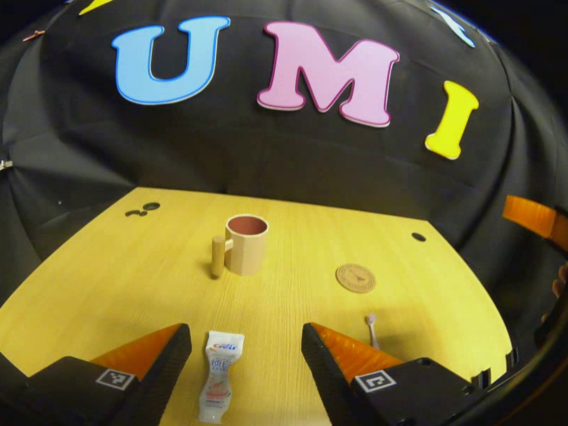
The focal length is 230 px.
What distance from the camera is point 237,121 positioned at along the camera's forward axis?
0.516 meters

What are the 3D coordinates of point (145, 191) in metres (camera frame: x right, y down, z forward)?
(-0.439, -0.087, 0.619)

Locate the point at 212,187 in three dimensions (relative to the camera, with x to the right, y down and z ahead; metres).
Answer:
(-0.213, -0.091, 0.651)

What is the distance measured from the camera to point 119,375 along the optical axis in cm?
5.0

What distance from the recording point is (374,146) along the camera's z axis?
547 mm

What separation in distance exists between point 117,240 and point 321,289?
0.444 metres

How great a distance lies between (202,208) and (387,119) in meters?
0.563

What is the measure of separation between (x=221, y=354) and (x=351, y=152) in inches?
22.59

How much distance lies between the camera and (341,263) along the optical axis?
455 millimetres

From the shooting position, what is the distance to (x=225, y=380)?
7.58 inches

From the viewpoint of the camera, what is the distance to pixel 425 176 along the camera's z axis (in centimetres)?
58.7

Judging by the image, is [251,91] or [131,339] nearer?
[131,339]

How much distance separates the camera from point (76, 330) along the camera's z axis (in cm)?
18.0

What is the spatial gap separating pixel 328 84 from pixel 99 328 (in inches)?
27.66

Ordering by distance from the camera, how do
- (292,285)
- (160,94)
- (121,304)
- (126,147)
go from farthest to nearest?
1. (126,147)
2. (160,94)
3. (292,285)
4. (121,304)

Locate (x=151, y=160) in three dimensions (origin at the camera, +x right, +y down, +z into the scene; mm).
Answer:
(-387, -187, 572)

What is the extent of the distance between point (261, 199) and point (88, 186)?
0.585 meters

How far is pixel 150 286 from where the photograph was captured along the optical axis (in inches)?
12.16

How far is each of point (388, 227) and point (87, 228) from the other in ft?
2.750

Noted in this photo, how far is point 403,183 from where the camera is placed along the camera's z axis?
2.002ft

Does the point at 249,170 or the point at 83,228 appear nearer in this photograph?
the point at 83,228

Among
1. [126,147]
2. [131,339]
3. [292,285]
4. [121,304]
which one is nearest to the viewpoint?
[131,339]
